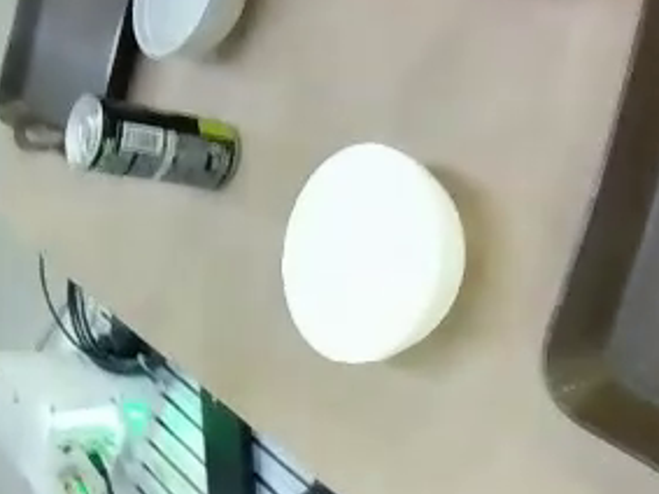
<question>Need depth of the spot at pixel (518, 19) from the camera.
A) 43.3 centimetres
B) 84.4 centimetres</question>
<answer>A</answer>
<question>Need depth of the spot at pixel (511, 443) from the camera.
A) 87.5 centimetres
B) 41.4 centimetres
C) 60.2 centimetres
D) 127.2 centimetres</question>
<answer>B</answer>
<question>Need depth of the spot at pixel (557, 443) from the camera.
A) 39.6 centimetres
B) 97.0 centimetres
C) 151.8 centimetres
D) 61.9 centimetres</question>
<answer>A</answer>
<question>Need depth of the spot at pixel (131, 318) from the camera.
A) 403.8 centimetres
B) 126.2 centimetres
C) 70.6 centimetres
D) 225.8 centimetres</question>
<answer>C</answer>
<question>Need depth of the spot at pixel (331, 73) from the camera.
A) 27.4 centimetres
B) 54.1 centimetres</question>
<answer>B</answer>
<question>Need depth of the spot at pixel (636, 8) from the camera.
A) 37.6 centimetres
B) 11.3 centimetres
C) 6.2 centimetres
D) 20.6 centimetres</question>
<answer>A</answer>
<question>Is the spot at pixel (362, 418) more than 70 centimetres from where the picture was taken?
A) No
B) Yes</question>
<answer>A</answer>
